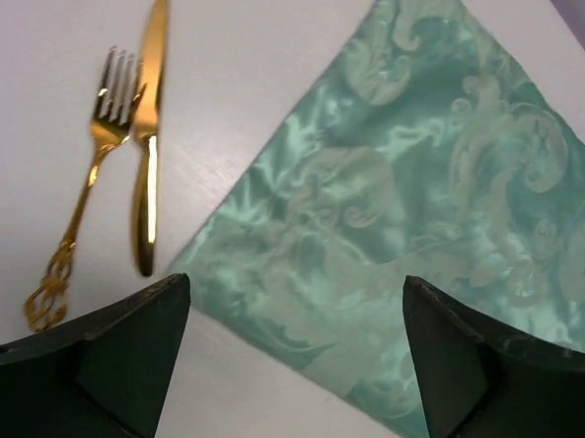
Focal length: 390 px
1. Keeping the camera still, which direction would the gold knife near <154, 41> have to move to be centred left-to-right in the image? Answer left or right.
right
2. Would you say the gold fork near <112, 113> sits to the right of the claw? Reply YES or NO.
NO
3. Along the gripper's pointing axis, does a displacement of 4 inches bring the fingertips beyond the plane level with the gold fork near <112, 113>? Reply YES or NO.
NO
